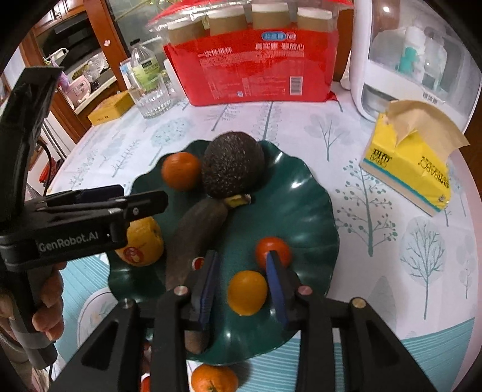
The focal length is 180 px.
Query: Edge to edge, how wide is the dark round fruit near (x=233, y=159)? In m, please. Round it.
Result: Best guess: 0.06 meters.
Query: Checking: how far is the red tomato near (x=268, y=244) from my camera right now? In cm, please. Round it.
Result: 14 centimeters.
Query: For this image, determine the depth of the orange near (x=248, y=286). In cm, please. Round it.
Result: Depth: 13 centimeters.
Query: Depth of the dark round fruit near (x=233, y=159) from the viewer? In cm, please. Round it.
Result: I'd estimate 16 centimeters.
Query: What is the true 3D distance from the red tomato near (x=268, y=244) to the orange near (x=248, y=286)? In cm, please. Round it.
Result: Looks like 4 centimeters.
